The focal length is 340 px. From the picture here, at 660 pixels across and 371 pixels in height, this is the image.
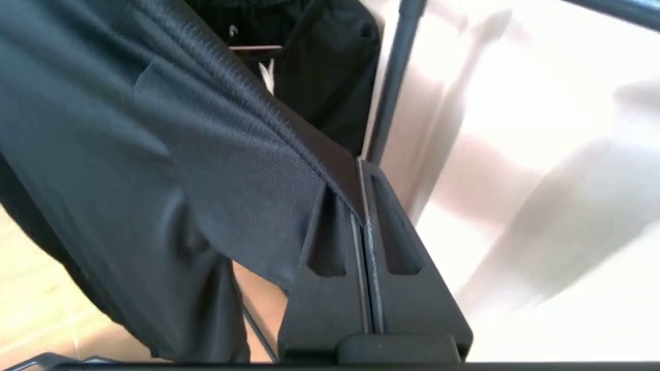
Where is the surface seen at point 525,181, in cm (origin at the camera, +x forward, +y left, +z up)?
(49.2, -29.2, 0.5)

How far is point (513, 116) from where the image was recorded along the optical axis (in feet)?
1.52

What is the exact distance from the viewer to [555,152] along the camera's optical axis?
0.43 metres

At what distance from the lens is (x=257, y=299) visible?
1.16 meters

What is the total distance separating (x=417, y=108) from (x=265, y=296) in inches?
33.21

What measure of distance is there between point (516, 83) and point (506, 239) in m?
0.26

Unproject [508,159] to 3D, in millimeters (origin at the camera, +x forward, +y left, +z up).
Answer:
(499, -271, 39)

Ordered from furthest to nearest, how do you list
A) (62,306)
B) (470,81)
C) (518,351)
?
(62,306) > (518,351) > (470,81)

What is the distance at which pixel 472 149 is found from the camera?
522mm

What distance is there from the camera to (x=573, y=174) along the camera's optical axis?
16.59 inches

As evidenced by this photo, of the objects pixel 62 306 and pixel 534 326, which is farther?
pixel 62 306

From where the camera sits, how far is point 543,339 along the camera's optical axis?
0.56 m

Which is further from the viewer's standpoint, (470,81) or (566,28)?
(470,81)

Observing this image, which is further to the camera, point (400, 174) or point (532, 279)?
point (400, 174)

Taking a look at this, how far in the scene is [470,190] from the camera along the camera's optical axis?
0.57 meters

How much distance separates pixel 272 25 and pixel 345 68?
5.69 inches

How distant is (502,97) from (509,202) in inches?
6.82

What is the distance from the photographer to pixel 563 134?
417 mm

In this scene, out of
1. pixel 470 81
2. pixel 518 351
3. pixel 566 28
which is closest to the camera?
pixel 566 28

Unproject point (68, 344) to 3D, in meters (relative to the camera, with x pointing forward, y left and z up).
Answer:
(1.010, 0.801, -0.492)

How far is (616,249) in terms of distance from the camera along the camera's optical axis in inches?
15.95

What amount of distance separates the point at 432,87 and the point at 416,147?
13.6 cm

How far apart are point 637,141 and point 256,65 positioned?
0.49 metres
